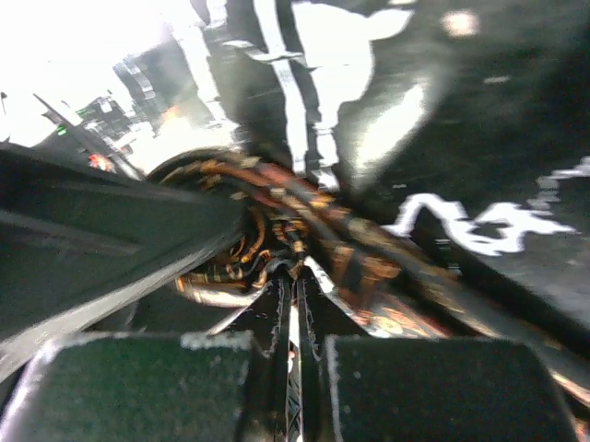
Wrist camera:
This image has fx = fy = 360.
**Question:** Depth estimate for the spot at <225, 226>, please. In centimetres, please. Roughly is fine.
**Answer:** 12 centimetres, roughly.

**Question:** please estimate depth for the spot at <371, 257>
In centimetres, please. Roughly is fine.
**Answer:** I'd say 10 centimetres.

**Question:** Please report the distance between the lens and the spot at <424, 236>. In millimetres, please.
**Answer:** Approximately 87 millimetres.

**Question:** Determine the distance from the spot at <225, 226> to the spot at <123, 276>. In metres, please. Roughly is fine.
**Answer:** roughly 0.03 metres

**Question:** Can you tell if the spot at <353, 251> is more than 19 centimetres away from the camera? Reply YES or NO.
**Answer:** NO

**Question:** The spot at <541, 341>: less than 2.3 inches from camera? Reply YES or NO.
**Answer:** NO

